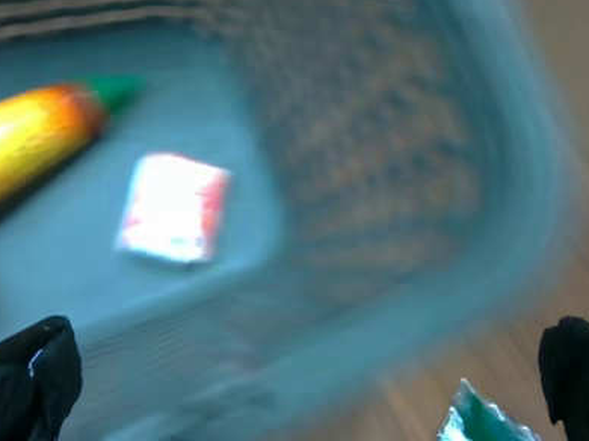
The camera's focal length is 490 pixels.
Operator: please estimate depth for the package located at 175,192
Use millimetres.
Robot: 381 millimetres.
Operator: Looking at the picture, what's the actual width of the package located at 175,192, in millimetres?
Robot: About 71 millimetres across.
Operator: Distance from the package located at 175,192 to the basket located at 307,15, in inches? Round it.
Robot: It comes to 7 inches.
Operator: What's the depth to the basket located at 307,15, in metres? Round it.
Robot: 0.30 metres, roughly.
